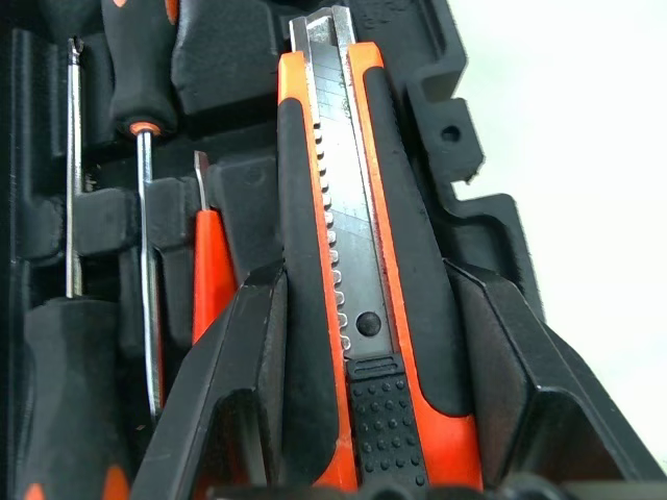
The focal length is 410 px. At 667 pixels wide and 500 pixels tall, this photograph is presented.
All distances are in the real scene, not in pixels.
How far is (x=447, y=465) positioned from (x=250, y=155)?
92mm

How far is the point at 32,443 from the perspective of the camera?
100mm

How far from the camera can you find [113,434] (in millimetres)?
104

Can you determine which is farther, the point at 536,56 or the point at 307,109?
the point at 536,56

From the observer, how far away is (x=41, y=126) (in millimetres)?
131

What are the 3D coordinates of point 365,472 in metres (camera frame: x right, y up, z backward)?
(0.006, -0.038, -0.070)

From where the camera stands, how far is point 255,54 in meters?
0.125

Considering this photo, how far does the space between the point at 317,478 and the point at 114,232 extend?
8.8 centimetres

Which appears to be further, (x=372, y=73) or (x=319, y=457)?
(x=372, y=73)

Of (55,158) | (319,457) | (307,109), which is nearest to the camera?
(319,457)

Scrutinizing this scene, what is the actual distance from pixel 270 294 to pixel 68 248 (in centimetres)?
7.8

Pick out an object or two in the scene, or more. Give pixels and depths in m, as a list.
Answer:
- orange-and-black utility knife (360, 314): 0.084 m

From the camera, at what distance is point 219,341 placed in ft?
0.217

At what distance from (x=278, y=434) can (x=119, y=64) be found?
12.3 centimetres

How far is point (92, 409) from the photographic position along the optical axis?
103 millimetres

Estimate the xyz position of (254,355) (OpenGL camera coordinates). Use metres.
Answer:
(-0.012, -0.016, -0.063)

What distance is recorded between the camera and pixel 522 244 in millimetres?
100

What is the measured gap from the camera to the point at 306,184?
9.3 cm
